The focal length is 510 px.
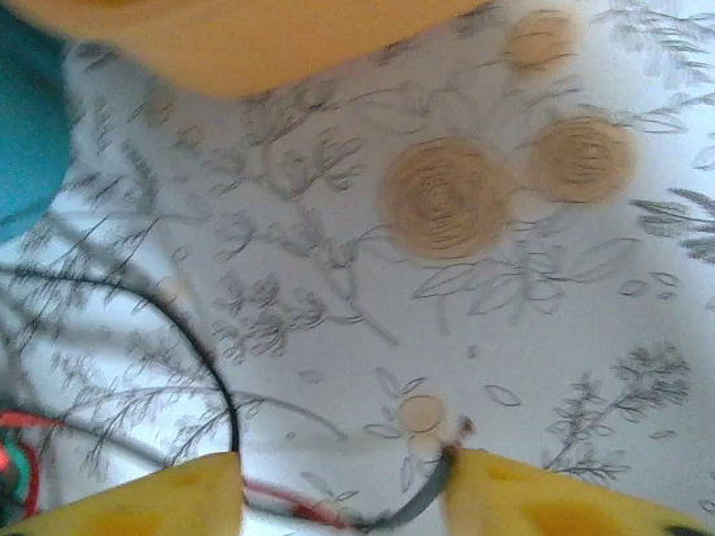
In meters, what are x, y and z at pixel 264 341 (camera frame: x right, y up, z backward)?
(-0.030, -0.024, -0.164)

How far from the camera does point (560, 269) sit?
0.491 feet

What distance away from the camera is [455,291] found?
0.15 metres

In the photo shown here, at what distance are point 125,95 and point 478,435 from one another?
169mm

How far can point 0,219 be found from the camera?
0.16 metres

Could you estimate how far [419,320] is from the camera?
0.511ft

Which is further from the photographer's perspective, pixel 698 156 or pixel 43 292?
pixel 43 292

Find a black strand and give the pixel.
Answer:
[232, 417]

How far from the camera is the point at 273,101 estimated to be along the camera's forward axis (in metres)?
0.17

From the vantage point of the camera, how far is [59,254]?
0.600 feet

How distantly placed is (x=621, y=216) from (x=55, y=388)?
0.636 feet

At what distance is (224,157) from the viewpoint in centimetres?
17.5

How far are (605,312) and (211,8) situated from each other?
0.418ft

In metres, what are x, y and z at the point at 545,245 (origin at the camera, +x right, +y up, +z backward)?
(0.055, 0.006, -0.151)

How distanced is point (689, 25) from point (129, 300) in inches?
7.65

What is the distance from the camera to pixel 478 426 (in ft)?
0.49
